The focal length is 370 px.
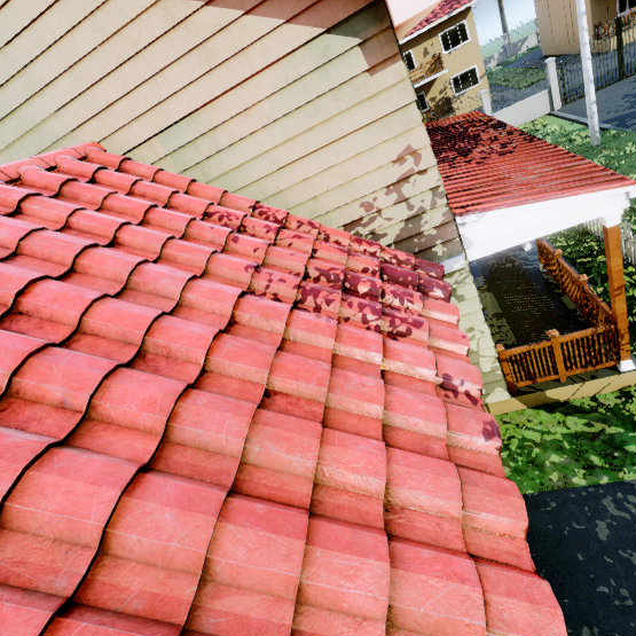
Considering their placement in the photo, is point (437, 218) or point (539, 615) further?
point (437, 218)

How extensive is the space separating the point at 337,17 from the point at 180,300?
10.7 ft

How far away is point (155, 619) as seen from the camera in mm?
1482

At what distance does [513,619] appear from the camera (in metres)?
1.78

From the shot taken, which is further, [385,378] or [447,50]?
[447,50]

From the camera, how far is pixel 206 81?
4.10 metres

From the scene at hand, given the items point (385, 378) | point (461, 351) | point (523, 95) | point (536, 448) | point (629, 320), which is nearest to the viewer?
point (385, 378)

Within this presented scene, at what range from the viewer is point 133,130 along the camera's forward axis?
14.8 ft

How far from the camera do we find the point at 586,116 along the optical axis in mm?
16266

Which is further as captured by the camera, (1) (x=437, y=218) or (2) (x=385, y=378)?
(1) (x=437, y=218)

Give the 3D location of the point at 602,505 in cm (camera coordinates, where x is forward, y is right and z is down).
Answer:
(486, 378, 248)

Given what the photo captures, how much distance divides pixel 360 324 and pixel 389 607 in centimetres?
210

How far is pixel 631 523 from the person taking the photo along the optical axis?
4.59 m

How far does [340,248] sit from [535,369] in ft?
13.5

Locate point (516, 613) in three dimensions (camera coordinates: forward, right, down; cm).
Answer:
(179, 95, 141)

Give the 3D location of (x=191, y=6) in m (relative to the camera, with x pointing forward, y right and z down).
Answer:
(3.71, -1.31, -3.25)

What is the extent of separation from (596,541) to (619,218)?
13.3ft

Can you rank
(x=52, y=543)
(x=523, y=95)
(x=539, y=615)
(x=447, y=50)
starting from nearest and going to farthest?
(x=52, y=543) → (x=539, y=615) → (x=523, y=95) → (x=447, y=50)

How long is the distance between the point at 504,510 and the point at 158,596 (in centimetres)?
188

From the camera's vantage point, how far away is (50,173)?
12.3ft

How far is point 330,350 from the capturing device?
297cm

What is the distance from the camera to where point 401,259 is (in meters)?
4.67

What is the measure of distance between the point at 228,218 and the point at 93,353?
7.49 feet
